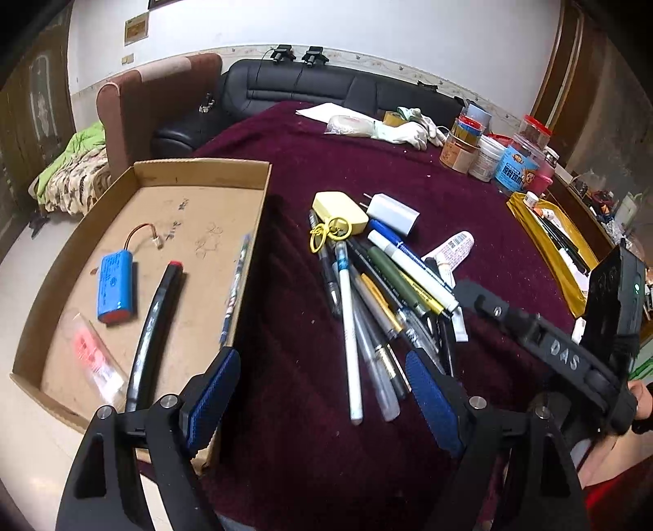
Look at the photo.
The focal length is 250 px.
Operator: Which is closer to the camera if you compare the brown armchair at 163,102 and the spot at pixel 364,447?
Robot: The spot at pixel 364,447.
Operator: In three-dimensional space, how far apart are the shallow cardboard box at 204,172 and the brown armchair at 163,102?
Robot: 126.4 cm.
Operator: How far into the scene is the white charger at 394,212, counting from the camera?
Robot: 27.5 cm.
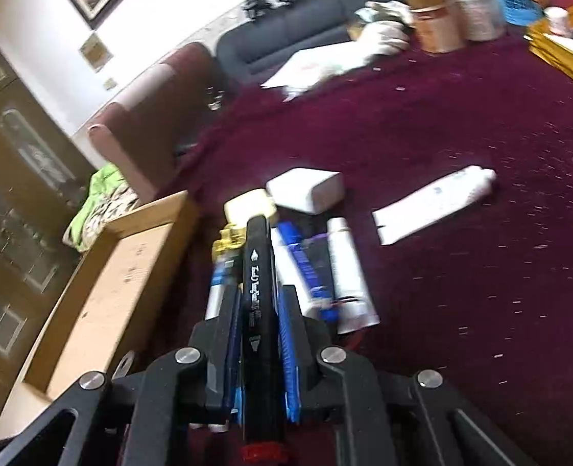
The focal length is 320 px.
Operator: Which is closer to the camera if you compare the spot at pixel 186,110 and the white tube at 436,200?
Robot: The white tube at 436,200.
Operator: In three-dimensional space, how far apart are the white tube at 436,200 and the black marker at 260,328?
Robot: 18.1 cm.
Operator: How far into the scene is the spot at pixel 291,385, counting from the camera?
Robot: 7.4 cm.
